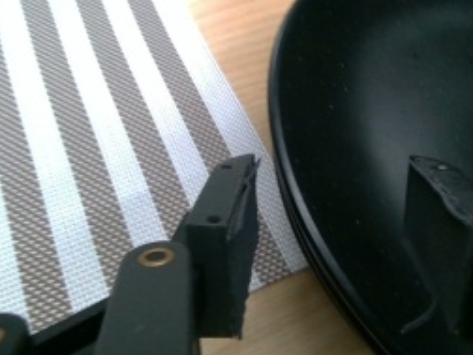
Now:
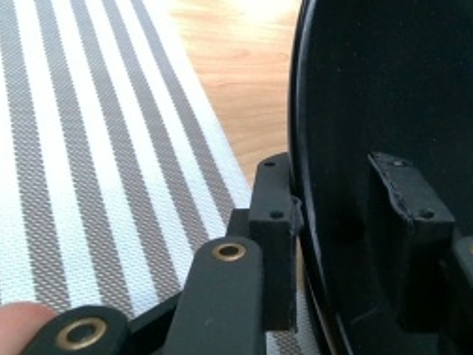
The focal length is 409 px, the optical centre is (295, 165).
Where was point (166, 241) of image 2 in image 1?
[96, 132]
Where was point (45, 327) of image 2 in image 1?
on the gripper
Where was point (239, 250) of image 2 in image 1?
on the gripper
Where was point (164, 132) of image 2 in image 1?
[98, 4]
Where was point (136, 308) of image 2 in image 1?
[52, 215]
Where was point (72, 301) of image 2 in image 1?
out of view
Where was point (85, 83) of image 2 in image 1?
out of view
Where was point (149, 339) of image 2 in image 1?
on the gripper
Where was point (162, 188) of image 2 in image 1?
[93, 70]
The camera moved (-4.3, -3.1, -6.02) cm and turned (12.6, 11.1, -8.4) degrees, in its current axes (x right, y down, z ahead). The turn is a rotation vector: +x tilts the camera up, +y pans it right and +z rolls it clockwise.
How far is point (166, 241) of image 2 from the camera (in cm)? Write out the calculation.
In image 1: (96, 132)
Lens distortion: small
Without the rotation = (96, 132) rotated by (-12.6, -11.1, 8.4) degrees = (-12, 185)
Shift in x = -12 - 166 = -178 px
Pixels from centre = -12 - 295 = -307 px
Depth = (focal length · move right - pixels from centre · move ahead) / shift = (409 · (-4.3) - (-307) · (-6.02)) / (-178) = (-1758.7 - 1848.14) / (-178) = -3606.84 / (-178) = 20.3 cm
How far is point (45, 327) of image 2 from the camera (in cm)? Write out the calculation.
In image 1: it moves with the camera, so can't triangulate
Depth ≈ 5.7 cm
